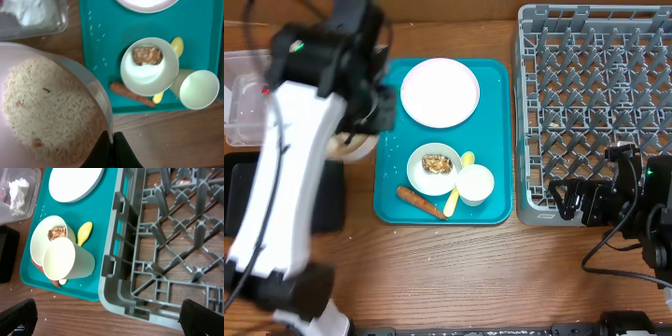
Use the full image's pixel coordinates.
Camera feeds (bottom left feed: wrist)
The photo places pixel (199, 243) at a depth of 22.4 cm.
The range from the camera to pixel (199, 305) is 8.3 cm.
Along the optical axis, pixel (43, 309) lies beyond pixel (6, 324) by 30.4 cm.
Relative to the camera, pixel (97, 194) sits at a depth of 37.3 cm.
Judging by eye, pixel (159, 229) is 20.4 cm from the camera.
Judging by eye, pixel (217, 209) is 25.0 cm from the camera.
